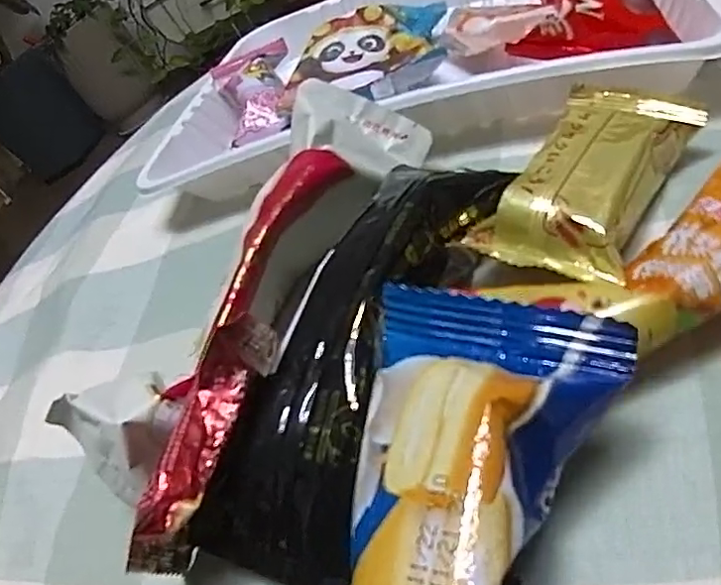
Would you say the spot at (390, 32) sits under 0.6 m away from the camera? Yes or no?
Yes.
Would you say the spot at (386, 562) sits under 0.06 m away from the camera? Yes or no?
No.
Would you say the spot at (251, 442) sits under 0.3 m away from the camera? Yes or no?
Yes.
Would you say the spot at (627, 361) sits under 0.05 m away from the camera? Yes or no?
No.
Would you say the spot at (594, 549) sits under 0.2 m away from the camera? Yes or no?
Yes.
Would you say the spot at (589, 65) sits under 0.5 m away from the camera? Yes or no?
Yes.
